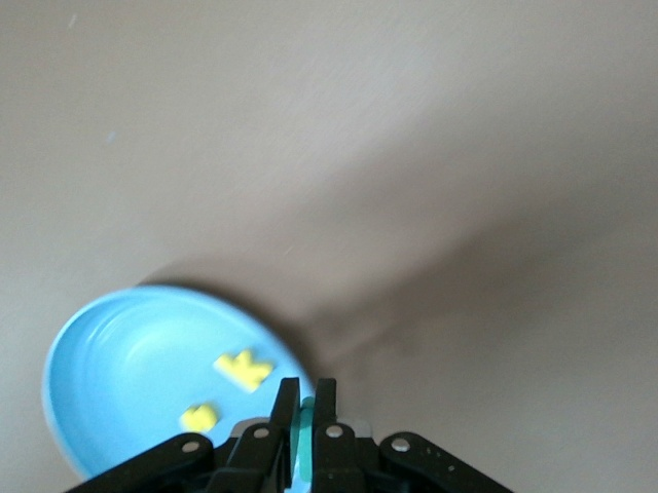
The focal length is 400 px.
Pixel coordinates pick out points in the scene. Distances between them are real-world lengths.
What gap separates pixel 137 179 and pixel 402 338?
0.195 meters

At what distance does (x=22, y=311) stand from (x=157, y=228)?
0.136 meters

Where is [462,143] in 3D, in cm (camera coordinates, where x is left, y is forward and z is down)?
(-7.0, 21.5, -5.8)

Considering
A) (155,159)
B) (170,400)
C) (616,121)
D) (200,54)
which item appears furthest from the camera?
(170,400)

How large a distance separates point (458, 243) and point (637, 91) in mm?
114

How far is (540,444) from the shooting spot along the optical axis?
0.843 feet

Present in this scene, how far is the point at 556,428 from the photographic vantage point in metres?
0.252

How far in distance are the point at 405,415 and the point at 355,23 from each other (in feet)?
0.787

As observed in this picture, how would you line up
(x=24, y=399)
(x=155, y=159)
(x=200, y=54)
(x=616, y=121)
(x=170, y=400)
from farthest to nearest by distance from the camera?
(x=24, y=399)
(x=170, y=400)
(x=155, y=159)
(x=200, y=54)
(x=616, y=121)

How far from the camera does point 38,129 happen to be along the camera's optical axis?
25.0 centimetres

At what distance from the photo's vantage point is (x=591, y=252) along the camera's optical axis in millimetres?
220

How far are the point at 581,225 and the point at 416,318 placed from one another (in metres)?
0.106

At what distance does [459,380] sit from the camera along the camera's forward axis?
253mm

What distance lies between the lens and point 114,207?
25.7 cm

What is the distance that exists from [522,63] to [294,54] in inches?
4.67

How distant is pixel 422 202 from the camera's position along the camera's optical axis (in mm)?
227

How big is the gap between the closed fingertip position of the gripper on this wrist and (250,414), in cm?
13.1

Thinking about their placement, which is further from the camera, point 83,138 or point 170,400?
point 170,400

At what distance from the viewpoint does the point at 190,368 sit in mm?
273

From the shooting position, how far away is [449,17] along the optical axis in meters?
0.200

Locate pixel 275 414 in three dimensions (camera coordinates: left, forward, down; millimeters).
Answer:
(19, 131, 54)

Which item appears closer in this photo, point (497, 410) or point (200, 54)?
point (200, 54)

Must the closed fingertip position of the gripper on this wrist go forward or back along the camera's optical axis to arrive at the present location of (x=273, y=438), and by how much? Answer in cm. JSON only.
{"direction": "back", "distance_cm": 4.9}

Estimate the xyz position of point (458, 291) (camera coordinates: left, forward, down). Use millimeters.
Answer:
(-75, 238, 24)

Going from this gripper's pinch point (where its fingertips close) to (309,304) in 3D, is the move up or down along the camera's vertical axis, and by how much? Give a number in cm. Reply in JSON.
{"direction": "up", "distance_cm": 2.8}

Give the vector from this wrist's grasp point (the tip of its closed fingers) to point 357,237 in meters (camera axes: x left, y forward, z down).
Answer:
(-0.025, 0.074, -0.070)
